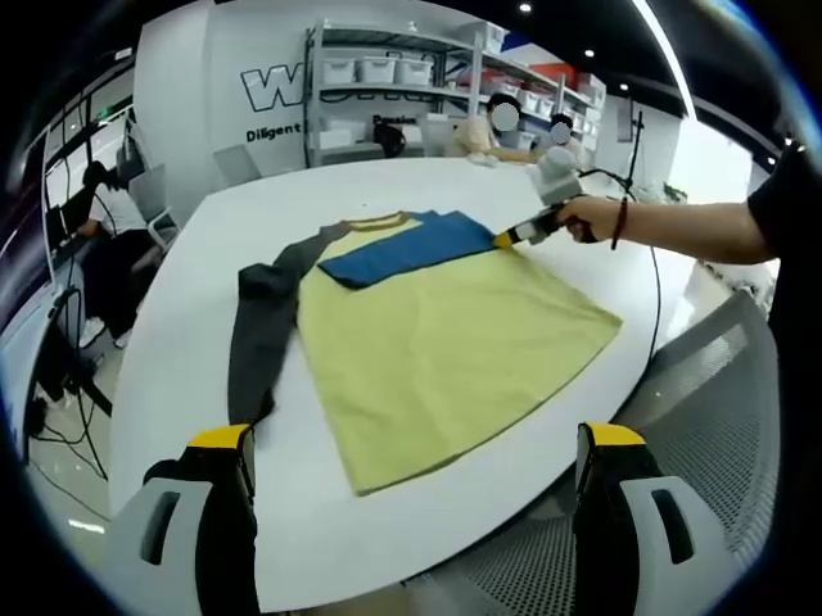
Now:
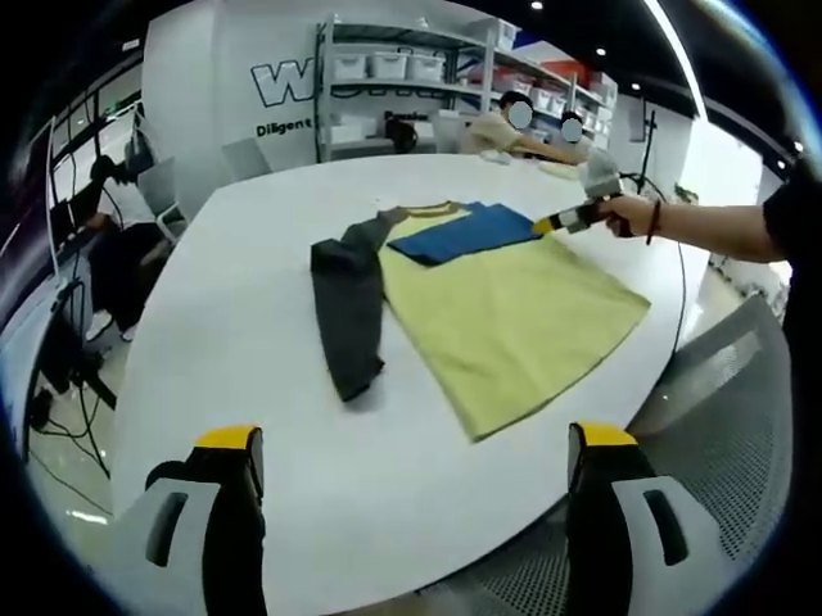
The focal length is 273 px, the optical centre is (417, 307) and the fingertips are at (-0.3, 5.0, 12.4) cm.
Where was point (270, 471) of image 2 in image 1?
[259, 473]
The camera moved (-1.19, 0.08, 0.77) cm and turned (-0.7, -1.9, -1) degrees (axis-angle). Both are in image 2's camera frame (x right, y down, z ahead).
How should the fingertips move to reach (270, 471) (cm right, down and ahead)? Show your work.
Match in image 1: (259, 473)
Lens distortion: too large to triangulate
Estimated depth ≈ 15.2 cm
Right of the camera ≈ -10.8 cm
Down from the camera ≈ 12.0 cm
Offset = (right, down, depth) − fingertips = (-10.8, 12.0, 15.2) − (-0.3, 5.0, 12.4) = (-10.5, 7.0, 2.8) cm
Is that point where the fingertips would close? no
